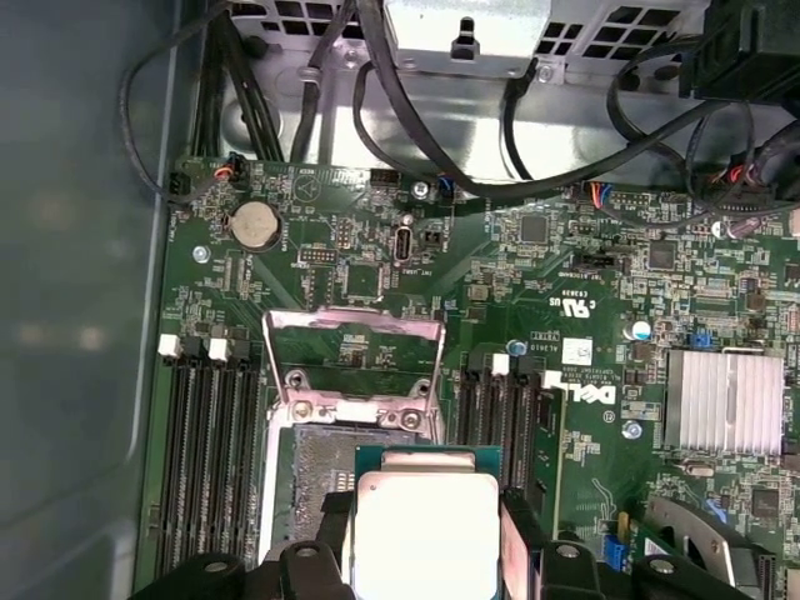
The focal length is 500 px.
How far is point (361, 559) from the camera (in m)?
0.15
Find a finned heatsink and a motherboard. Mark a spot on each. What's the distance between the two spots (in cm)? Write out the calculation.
Finned heatsink: pixel (723, 396), depth ≈ 20.7 cm
Motherboard: pixel (623, 356), depth ≈ 21.8 cm
Offset in the image plane ≈ 4.1 cm
Depth offset = 21.8 - 20.7 = 1.1 cm
Total distance = sqrt(offset in the image plane^2 + depth offset^2) = sqrt(4.1^2 + 1.1^2) = 4.2 cm
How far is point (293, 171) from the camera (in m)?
0.22
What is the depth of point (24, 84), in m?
0.13
